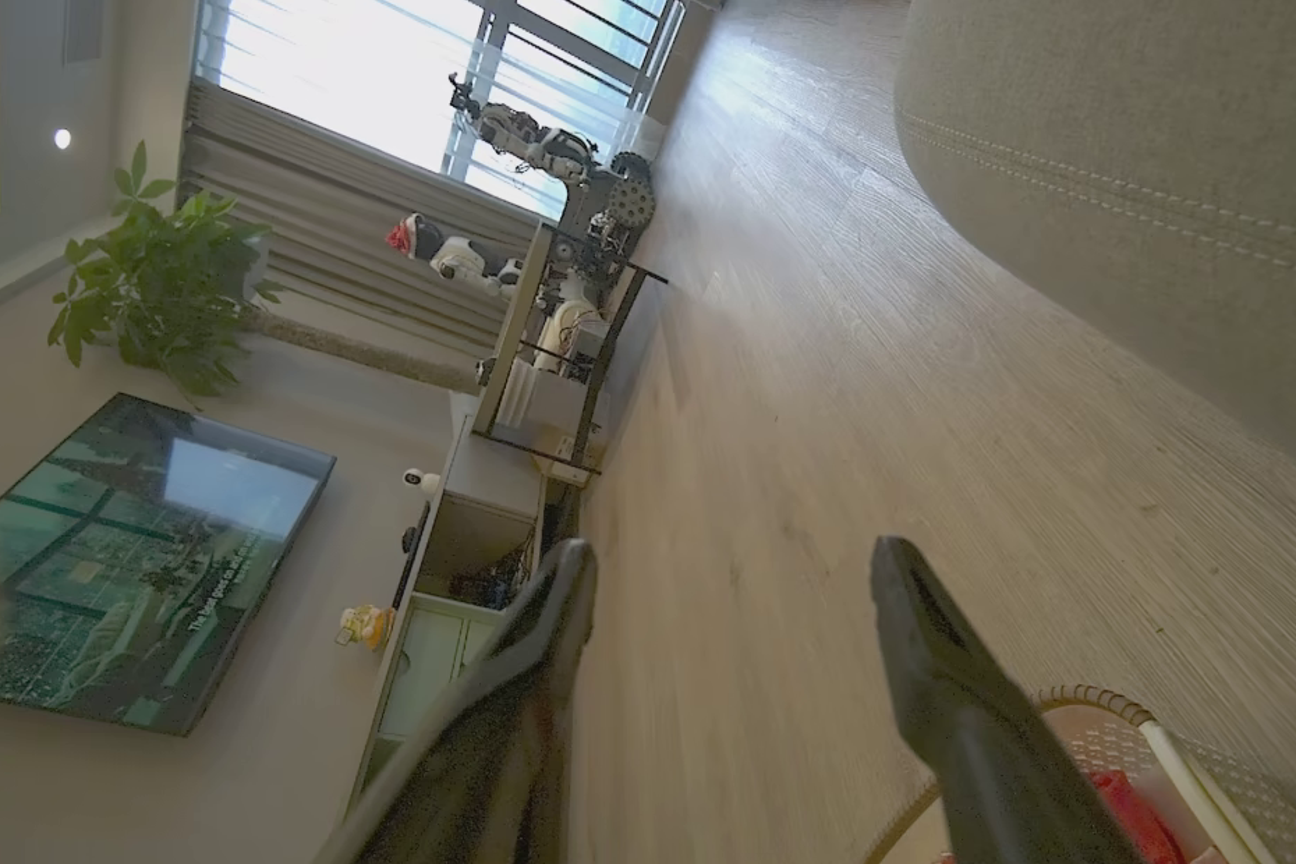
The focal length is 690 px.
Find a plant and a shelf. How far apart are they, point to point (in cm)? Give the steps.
Plant: pixel (165, 275), depth ≈ 308.1 cm
Shelf: pixel (555, 367), depth ≈ 282.8 cm
Gap in the image plane ≈ 189.8 cm
Depth gap = 308.1 − 282.8 = 25.3 cm
Straight-line distance = √(gap in the image plane² + depth gap²) = √(189.8² + 25.3²) = 191.5 cm
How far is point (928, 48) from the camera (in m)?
0.425
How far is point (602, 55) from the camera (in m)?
3.702
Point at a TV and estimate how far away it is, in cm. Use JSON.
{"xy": [87, 562], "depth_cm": 216.6}
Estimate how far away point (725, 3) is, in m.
3.068
